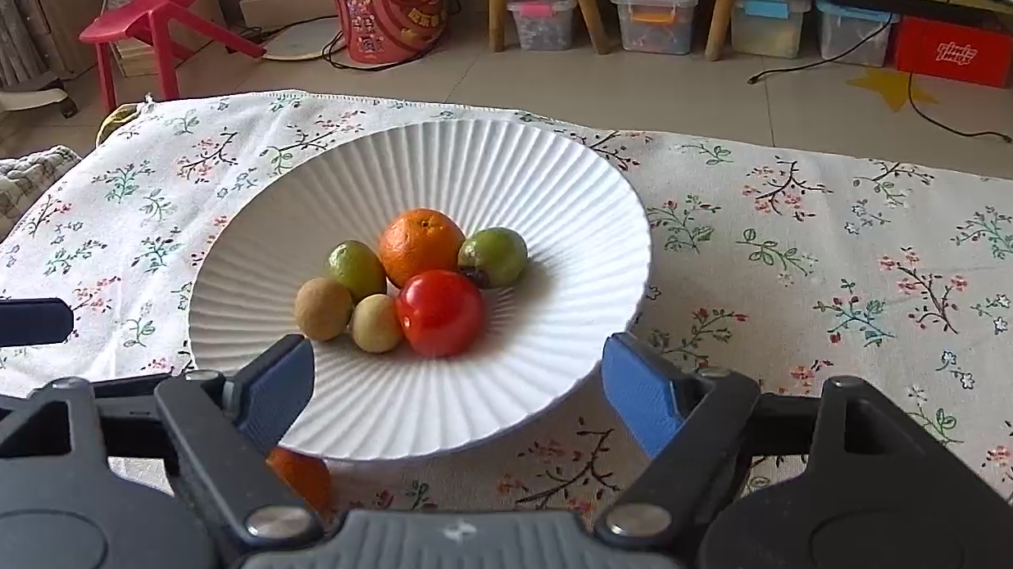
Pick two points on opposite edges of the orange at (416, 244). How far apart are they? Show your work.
Real size ≈ 4.1 cm
Endpoints: (378, 256), (461, 230)
Size in pixels = sqrt((461 - 378)^2 + (256 - 230)^2) = 87 px
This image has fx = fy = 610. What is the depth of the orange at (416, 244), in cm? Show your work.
Distance = focal length * real size / size in pixels = 610 * 4.1 / 87 = 28.7 cm
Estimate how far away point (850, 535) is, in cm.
4.6
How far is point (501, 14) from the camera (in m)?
1.229
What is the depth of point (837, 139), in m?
0.865
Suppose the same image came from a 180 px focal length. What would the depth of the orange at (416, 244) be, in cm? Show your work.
Distance = focal length * real size / size in pixels = 180 * 4.1 / 87 = 8.5 cm
